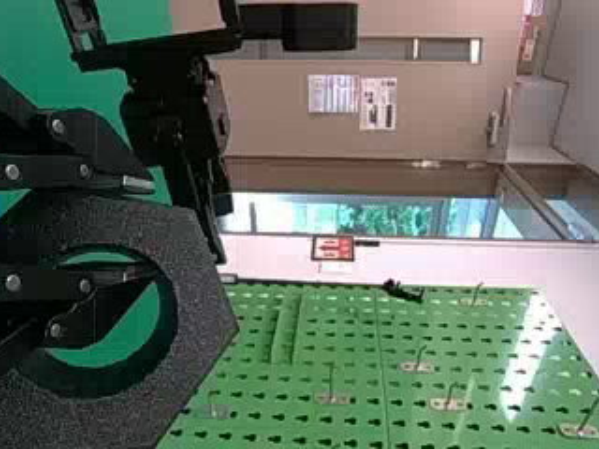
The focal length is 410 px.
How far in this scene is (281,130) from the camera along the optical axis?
264.6 centimetres

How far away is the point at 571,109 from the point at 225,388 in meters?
2.49

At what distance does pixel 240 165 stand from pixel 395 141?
106.2 centimetres

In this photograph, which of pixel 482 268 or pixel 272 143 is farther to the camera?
pixel 272 143

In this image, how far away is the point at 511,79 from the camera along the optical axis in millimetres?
2277

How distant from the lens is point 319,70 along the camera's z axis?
243.1cm

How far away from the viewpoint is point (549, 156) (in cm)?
238.4

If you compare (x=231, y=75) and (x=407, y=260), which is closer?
(x=407, y=260)

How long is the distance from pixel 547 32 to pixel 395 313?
93.87 inches

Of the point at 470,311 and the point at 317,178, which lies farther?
the point at 317,178

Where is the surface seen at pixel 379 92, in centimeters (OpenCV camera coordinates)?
(48.1, -79.5, 242.0)

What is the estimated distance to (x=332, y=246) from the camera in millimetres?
1689

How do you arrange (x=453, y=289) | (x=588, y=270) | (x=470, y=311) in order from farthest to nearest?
(x=588, y=270)
(x=453, y=289)
(x=470, y=311)

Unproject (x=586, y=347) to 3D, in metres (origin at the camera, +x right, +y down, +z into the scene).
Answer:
(0.785, 0.335, 1.058)

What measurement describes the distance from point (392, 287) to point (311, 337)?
244mm

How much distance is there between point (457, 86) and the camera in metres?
2.33

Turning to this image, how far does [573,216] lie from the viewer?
2224mm

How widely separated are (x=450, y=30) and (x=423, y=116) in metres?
0.49

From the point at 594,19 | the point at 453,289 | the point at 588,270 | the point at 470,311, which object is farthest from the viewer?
the point at 594,19

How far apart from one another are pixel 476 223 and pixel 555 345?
7.095 feet

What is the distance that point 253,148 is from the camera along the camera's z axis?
2.75m

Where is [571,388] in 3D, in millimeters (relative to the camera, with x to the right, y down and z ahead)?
(608, 366, 865)

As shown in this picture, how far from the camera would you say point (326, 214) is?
3153 mm
